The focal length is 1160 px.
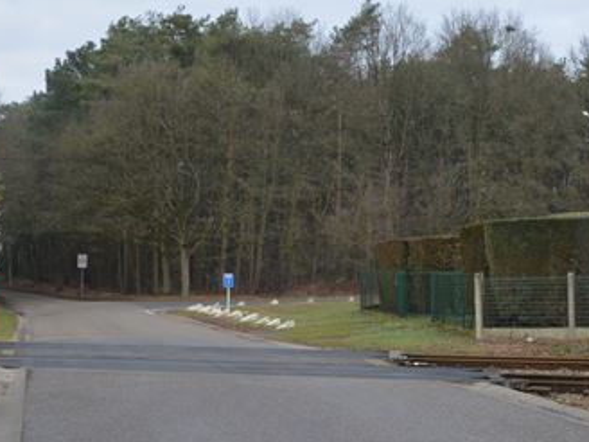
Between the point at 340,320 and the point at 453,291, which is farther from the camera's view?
the point at 340,320

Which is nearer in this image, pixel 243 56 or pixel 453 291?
pixel 453 291

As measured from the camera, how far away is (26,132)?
81.0 meters

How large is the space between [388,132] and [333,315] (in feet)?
80.7

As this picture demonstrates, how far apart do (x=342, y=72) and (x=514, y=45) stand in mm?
9635

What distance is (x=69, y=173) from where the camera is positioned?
2627 inches

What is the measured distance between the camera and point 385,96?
6224cm

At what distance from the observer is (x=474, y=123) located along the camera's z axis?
198 feet

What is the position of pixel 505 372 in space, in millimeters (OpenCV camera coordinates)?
(3231, 2326, 17683)

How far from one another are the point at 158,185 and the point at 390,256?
25810mm

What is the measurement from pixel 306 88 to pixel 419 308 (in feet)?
105

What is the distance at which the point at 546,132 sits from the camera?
58.0 m

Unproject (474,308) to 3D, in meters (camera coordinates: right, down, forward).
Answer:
(4.28, 2.07, 27.41)

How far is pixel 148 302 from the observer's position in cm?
6001

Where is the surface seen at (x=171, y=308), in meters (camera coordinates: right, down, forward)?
(-5.46, 3.89, 53.16)

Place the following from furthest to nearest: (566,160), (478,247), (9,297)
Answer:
(9,297) → (566,160) → (478,247)

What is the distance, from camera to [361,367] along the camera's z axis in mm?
19793

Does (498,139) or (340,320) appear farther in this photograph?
(498,139)

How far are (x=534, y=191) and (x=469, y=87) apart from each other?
727 cm

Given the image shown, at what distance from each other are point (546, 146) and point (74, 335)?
33114mm

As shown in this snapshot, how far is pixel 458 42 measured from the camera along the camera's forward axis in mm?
61278

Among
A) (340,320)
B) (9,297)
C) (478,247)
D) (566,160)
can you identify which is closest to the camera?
(478,247)

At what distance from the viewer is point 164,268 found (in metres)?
66.9
